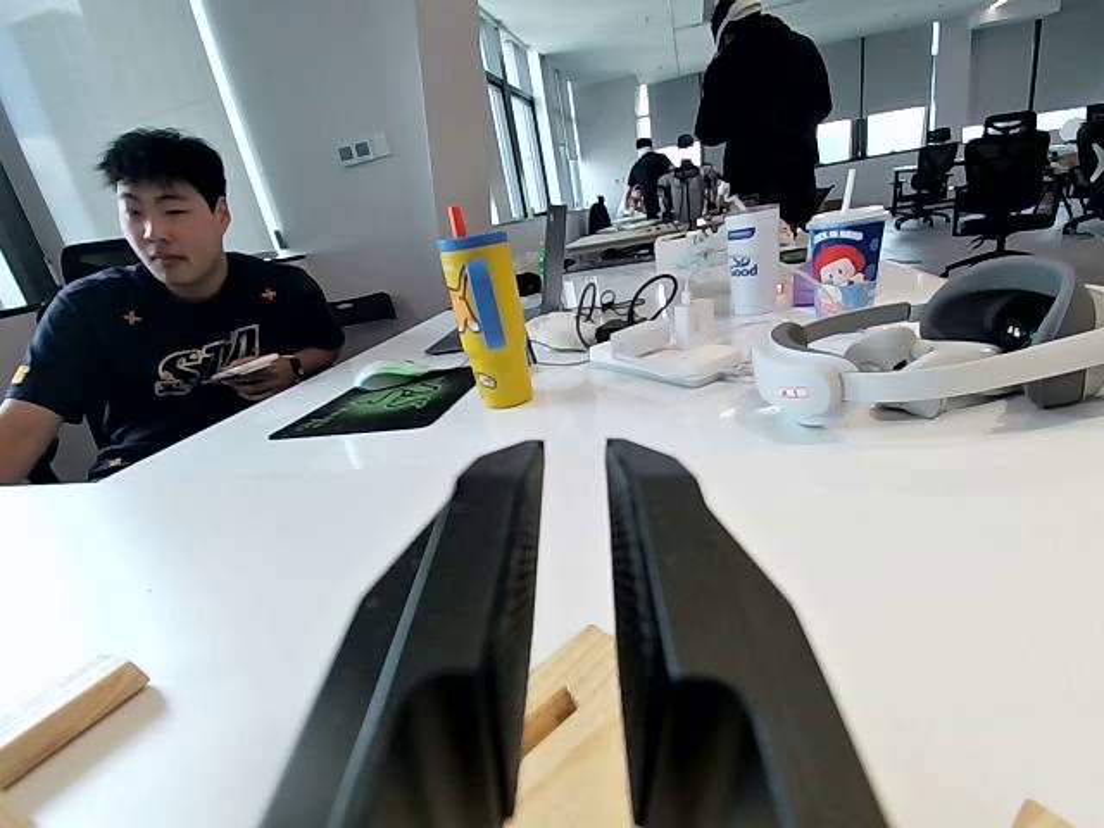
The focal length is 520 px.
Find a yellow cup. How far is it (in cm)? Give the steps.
Position in the image: (476, 263)
Opposite edges: (472, 237), (507, 406)
Size in the image = sqrt((507 - 472)^2 + (406 - 237)^2) = 173 px
Actual size: about 20.2 cm
Depth = focal length * actual size / size in the image = 520 * 20.2 / 173 = 60.7 cm
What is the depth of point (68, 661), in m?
0.328
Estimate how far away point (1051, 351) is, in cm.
36.8
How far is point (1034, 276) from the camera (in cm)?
43.8
